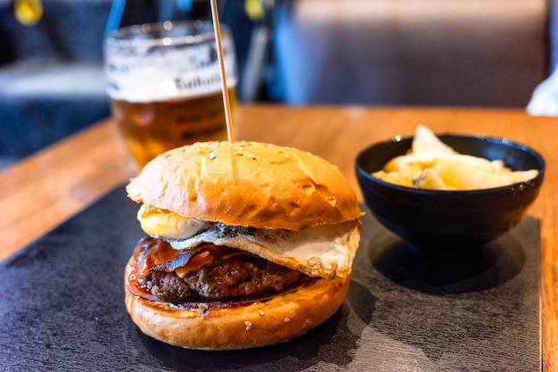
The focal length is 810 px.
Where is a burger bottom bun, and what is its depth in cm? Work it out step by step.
Pixel: (241, 318)
Opposite edges: (139, 327), (340, 304)
Span in the image = sqrt((340 - 139)^2 + (327 - 304)^2) = 202 px
True span ≈ 10.0 cm
Depth = focal length * true span / span in the image = 810 * 10.0 / 202 = 40.1 cm
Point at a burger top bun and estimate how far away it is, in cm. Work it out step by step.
Pixel: (246, 186)
Opposite edges: (132, 179), (355, 195)
Span in the image = sqrt((355 - 132)^2 + (195 - 179)^2) = 224 px
True span ≈ 11.2 cm
Depth = focal length * true span / span in the image = 810 * 11.2 / 224 = 40.5 cm
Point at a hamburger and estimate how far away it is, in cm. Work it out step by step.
Pixel: (239, 245)
Opposite edges: (125, 281), (358, 206)
Span in the image = sqrt((358 - 125)^2 + (281 - 206)^2) = 245 px
True span ≈ 12.4 cm
Depth = focal length * true span / span in the image = 810 * 12.4 / 245 = 41.0 cm
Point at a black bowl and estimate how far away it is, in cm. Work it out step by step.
Pixel: (450, 205)
Opposite edges: (365, 198), (537, 191)
Span in the image = sqrt((537 - 365)^2 + (198 - 191)^2) = 172 px
True span ≈ 9.6 cm
Depth = focal length * true span / span in the image = 810 * 9.6 / 172 = 45.2 cm
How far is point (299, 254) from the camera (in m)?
0.408
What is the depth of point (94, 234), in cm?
52.9
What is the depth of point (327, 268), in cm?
40.5
